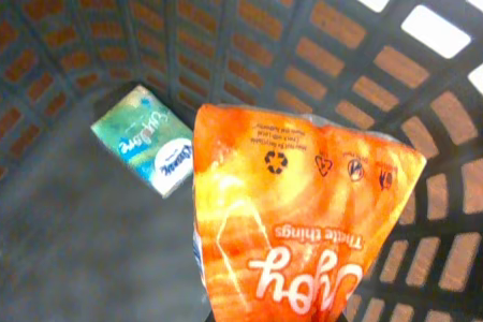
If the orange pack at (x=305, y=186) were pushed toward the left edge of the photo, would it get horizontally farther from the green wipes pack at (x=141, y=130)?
no

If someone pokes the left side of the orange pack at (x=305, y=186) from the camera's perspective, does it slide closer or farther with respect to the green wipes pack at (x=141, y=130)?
farther

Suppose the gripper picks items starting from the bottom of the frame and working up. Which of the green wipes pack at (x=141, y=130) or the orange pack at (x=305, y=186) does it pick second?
the green wipes pack

